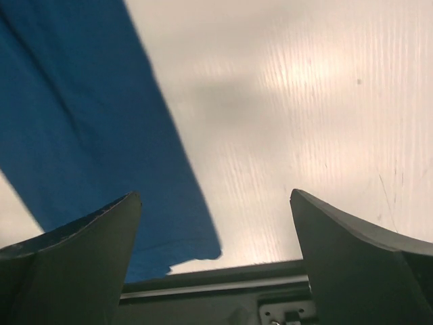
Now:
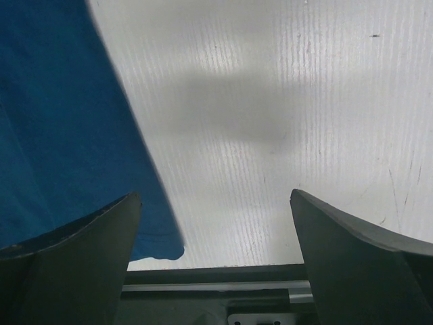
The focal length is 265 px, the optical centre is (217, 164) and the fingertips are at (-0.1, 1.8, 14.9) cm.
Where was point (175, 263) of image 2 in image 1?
[214, 263]
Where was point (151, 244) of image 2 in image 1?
[194, 247]
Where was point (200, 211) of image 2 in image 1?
[234, 216]
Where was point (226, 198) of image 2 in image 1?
[253, 204]
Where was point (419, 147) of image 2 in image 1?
[399, 158]
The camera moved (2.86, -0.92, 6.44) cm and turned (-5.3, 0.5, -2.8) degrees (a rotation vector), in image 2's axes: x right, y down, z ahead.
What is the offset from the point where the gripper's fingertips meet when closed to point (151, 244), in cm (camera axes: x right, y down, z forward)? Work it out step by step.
Same point in image 1: (194, 247)
Lens distortion: small
Without the rotation = (194, 247) rotated by (5.3, -0.5, 2.8) degrees = (189, 220)
Shift in x = 189 - 151 = 38 px
Pixels from centre = 189 - 217 = -28 px
Depth = (focal length * move right - pixels from centre * move ahead) / shift = (265 * 2.86 - (-28) * 6.44) / 38 = (757.9 - (-180.32)) / 38 = 938.22 / 38 = 24.7 cm
Right of the camera = (x - centre x) * depth / focal length = (151 - 217) * 24.7 / 265 = -6.2 cm
Down from the camera = (y - centre y) * depth / focal length = (244 - 164) * 24.7 / 265 = 7.5 cm
Offset = (right, down, depth) - fingertips = (-6.2, 7.5, 24.7) - (-0.1, 1.8, 14.9) = (-6.1, 5.7, 9.8) cm
Between the fingers? no
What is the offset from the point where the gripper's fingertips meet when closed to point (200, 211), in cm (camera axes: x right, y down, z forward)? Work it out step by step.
Same point in image 1: (234, 216)
Lens distortion: small
Without the rotation = (234, 216) rotated by (5.3, -0.5, 2.8) degrees = (230, 192)
Shift in x = 230 - 200 = 30 px
Pixels from centre = 230 - 217 = 13 px
Depth = (focal length * move right - pixels from centre * move ahead) / shift = (265 * 2.86 - 13 * 6.44) / 30 = (757.9 - 83.72) / 30 = 674.18 / 30 = 22.5 cm
Right of the camera = (x - centre x) * depth / focal length = (200 - 217) * 22.5 / 265 = -1.4 cm
Down from the camera = (y - centre y) * depth / focal length = (211 - 164) * 22.5 / 265 = 4.0 cm
Offset = (right, down, depth) - fingertips = (-1.4, 4.0, 22.5) - (-0.1, 1.8, 14.9) = (-1.3, 2.2, 7.6) cm
Between the fingers? no
